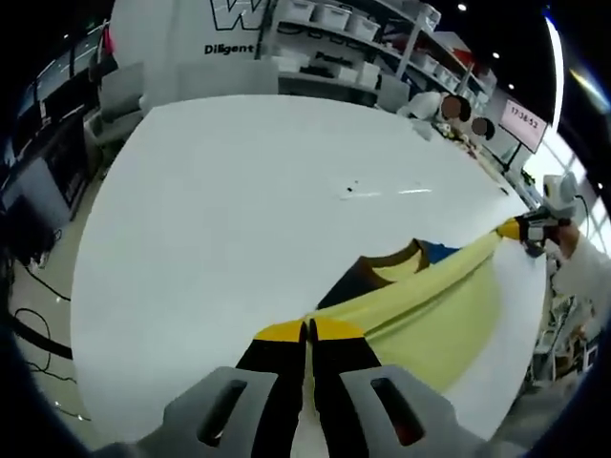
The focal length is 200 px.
(1) Which is farther out, the pale yellow garment seen at <434, 311> or the brown collar seen at <389, 260>? Answer in a sentence.
Solution: Of the pale yellow garment seen at <434, 311> and the brown collar seen at <389, 260>, the more remote from the camera is the brown collar.
(2) How far back from the lens is the white table seen at <239, 191>, in centimeters? Answer in a sentence.
Solution: Relative to the camera, the white table seen at <239, 191> sits at a depth of 29.3 cm.
(3) How far back from the lens is the spot at <370, 138>, in centimeters? Answer in a sentence.
Solution: The picture puts the spot at <370, 138> at a depth of 54.7 cm.
(4) Compute the depth of the spot at <236, 310> in camera coordinates. Report lengths in centimeters. Answer in a sentence.
Solution: From the lens, the spot at <236, 310> is about 18.7 cm away.
(5) Is it the case that the spot at <307, 196> is closer to the camera than the spot at <242, 223>? Answer yes or no.
Solution: no
(6) what depth is the spot at <445, 332> at
Report lengths in centimeters. Answer in a sentence.
Solution: The range from the camera to the spot at <445, 332> is 16.0 cm.
(7) Find the depth of the spot at <157, 289>. Report lengths in centimeters. Answer in a sentence.
Solution: The estimated depth of the spot at <157, 289> from the camera is 17.3 cm.
(8) what depth is the spot at <395, 337> at
Report lengths in centimeters. Answer in a sentence.
Solution: The distance from the camera to the spot at <395, 337> is 15.3 cm.
